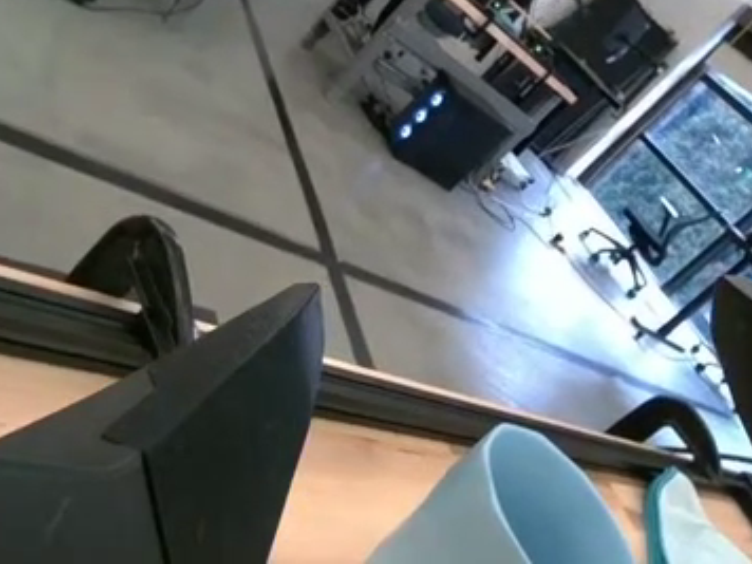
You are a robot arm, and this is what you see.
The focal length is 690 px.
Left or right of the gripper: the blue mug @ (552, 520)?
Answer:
Right.
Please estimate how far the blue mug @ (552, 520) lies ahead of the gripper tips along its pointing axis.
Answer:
Approximately 5.4 inches.
